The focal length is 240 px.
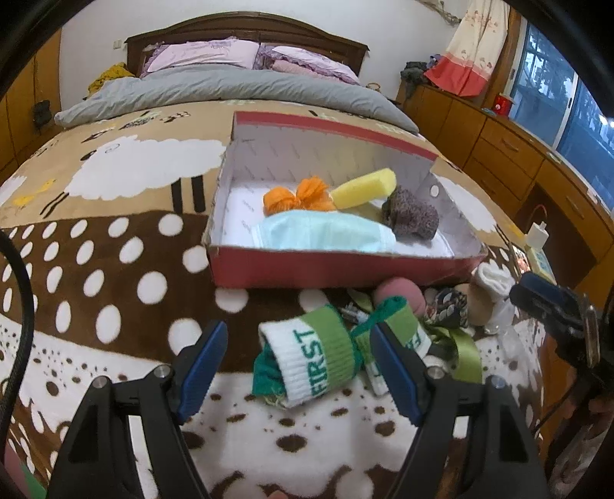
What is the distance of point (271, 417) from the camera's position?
12.3 cm

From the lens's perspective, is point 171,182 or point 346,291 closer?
point 346,291

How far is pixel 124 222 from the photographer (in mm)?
201

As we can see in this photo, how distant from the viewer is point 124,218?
205mm

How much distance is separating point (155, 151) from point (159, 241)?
0.252m

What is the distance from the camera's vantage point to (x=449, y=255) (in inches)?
10.12

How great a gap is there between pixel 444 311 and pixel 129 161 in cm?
48.5

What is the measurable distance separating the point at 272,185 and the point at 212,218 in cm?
14.2

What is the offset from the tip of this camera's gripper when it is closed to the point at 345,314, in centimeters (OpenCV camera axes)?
(3.8, 0.6, 4.9)

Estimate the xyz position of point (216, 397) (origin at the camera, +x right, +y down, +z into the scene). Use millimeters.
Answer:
(-50, 84, 123)

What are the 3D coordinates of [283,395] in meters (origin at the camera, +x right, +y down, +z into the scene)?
(-0.008, 0.075, 0.118)

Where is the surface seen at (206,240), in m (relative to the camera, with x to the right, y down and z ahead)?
(-0.059, -0.014, 0.143)

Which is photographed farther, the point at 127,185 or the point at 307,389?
the point at 127,185

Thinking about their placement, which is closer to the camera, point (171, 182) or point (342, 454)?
point (342, 454)

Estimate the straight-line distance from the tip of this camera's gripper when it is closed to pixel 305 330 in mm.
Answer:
7

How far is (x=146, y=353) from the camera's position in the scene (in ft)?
0.418

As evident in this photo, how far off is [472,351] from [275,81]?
0.985 meters

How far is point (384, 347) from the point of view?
0.094m

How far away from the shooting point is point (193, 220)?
219 millimetres

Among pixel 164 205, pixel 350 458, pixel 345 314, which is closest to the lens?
pixel 350 458

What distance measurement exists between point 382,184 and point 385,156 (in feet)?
0.285

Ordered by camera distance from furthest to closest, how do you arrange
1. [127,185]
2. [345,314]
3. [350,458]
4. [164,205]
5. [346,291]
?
[127,185] > [164,205] > [346,291] > [345,314] > [350,458]

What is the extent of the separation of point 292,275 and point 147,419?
137 mm

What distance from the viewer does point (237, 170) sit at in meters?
0.271

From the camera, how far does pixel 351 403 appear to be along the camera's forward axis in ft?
0.445

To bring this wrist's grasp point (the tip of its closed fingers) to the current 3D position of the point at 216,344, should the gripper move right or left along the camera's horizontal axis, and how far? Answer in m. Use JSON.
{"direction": "left", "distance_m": 0.037}

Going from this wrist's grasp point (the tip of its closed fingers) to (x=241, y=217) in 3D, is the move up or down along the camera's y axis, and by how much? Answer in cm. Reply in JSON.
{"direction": "up", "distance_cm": 8.1}
